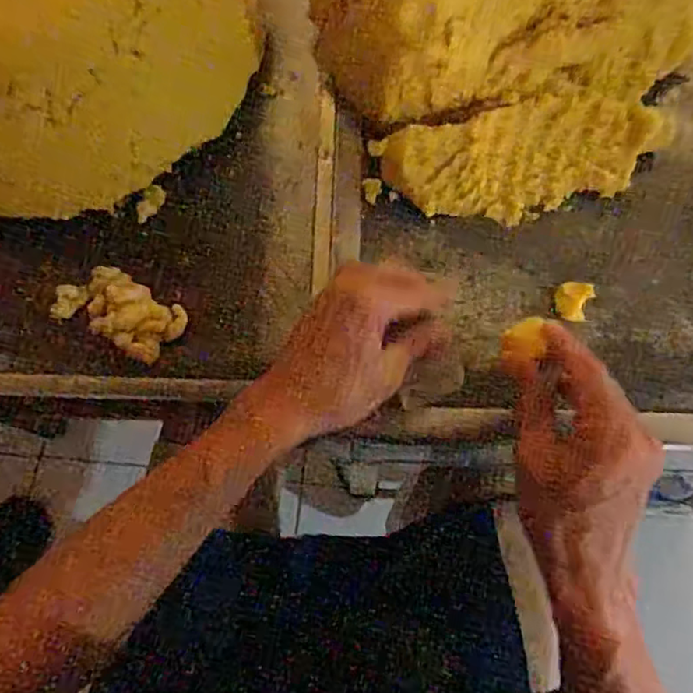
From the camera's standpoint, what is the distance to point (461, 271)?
47.7 cm

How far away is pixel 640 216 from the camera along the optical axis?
489mm

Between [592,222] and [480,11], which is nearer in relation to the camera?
[480,11]

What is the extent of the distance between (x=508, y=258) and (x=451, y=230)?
0.165ft

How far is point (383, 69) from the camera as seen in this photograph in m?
0.475

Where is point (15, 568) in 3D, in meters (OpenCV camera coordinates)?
(-0.211, 0.141, 0.396)

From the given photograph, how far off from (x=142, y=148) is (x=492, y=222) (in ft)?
0.926

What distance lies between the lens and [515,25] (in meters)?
0.449

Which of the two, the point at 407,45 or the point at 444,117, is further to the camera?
the point at 444,117

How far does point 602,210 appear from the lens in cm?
49.2

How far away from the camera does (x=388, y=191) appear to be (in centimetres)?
49.6

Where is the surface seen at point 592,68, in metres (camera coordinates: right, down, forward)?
(0.185, -0.209, 0.469)

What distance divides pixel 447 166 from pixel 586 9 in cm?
14.2

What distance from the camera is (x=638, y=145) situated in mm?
488

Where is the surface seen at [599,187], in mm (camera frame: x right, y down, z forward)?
(200, -126, 491)

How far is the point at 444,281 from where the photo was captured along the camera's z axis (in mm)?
472

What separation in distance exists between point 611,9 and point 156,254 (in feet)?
1.257

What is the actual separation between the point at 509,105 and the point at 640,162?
4.53 inches

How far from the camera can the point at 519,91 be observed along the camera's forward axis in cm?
47.1

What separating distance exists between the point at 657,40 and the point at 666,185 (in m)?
0.113

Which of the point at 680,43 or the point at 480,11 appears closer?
the point at 480,11
